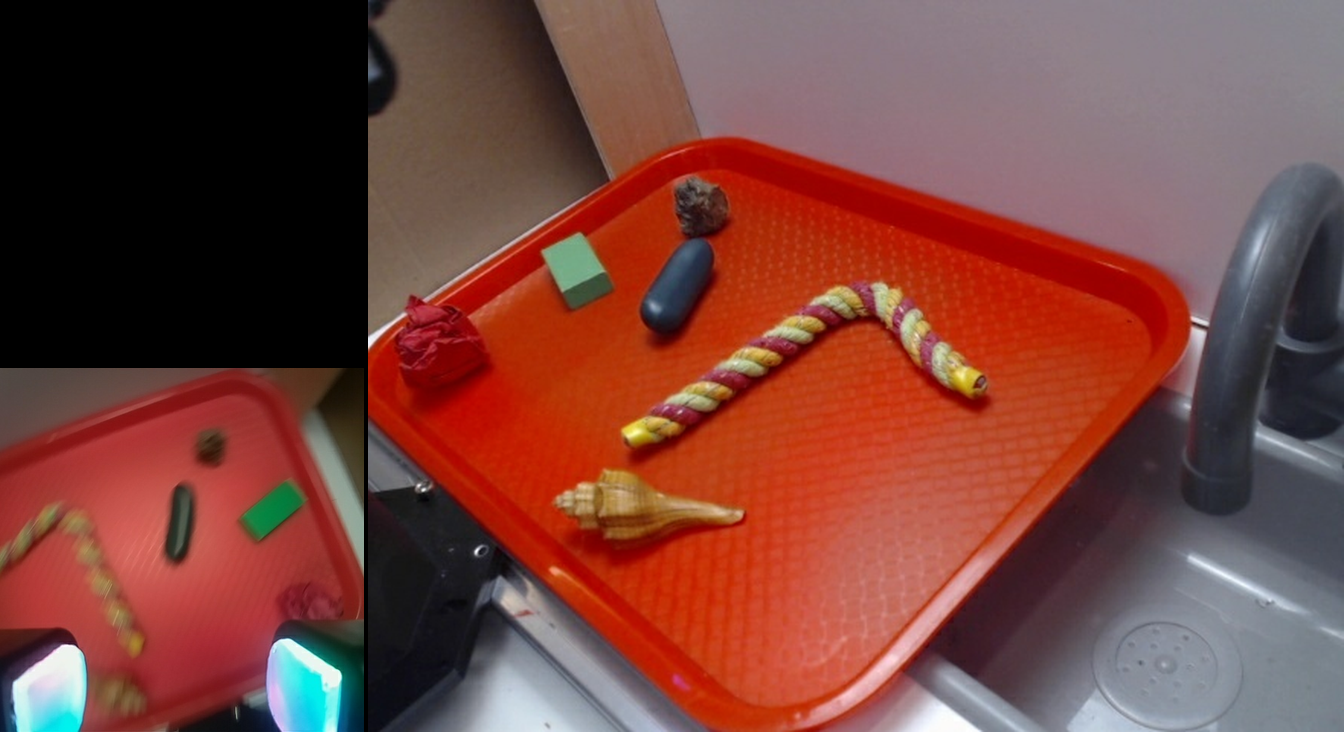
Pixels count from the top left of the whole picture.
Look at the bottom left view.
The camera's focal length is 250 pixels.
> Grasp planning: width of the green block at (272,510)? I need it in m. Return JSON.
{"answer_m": 0.030}
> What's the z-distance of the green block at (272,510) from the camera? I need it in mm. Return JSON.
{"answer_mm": 241}
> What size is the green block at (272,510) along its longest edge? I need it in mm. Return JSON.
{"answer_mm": 68}
